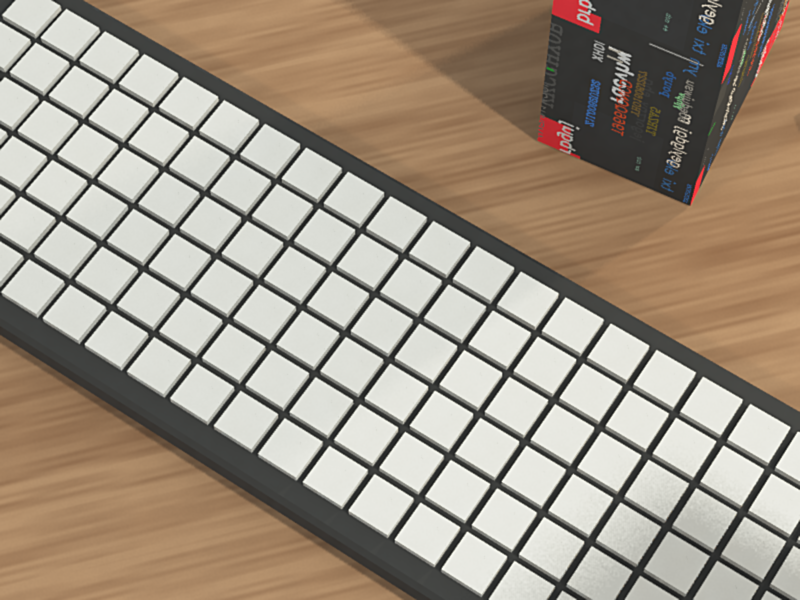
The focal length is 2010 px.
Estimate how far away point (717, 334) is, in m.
0.739
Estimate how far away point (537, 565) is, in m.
0.677
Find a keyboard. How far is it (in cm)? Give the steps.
Location: (366, 344)
Edge pixels: (278, 511), (450, 212)
Apparent span = sqrt((450 - 278)**2 + (511 - 212)**2) = 345 px
Actual span ~ 13.1 cm
Depth = focal length * actual span / apparent span = 2010 * 13.1 / 345 = 76.3 cm
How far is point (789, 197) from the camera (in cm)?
76.5
